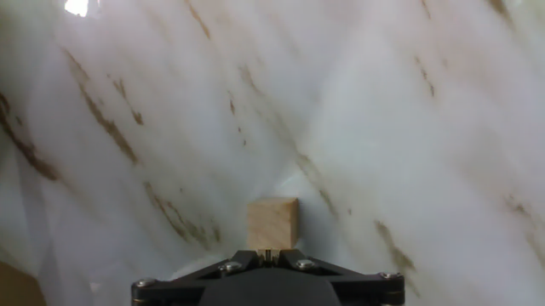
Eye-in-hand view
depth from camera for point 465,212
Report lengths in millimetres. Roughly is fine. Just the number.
237

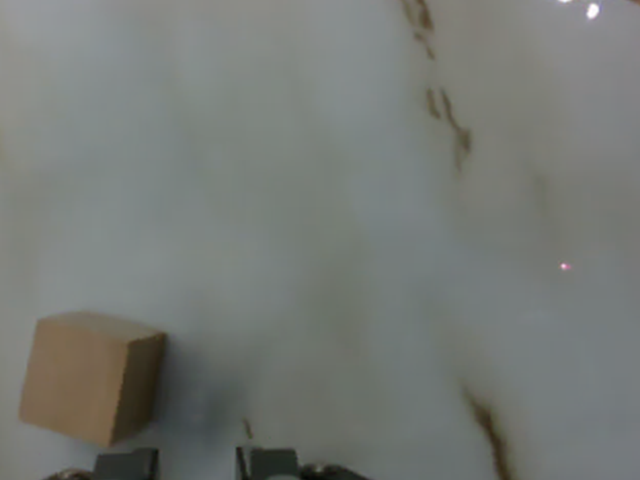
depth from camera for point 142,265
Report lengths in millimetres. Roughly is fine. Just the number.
288

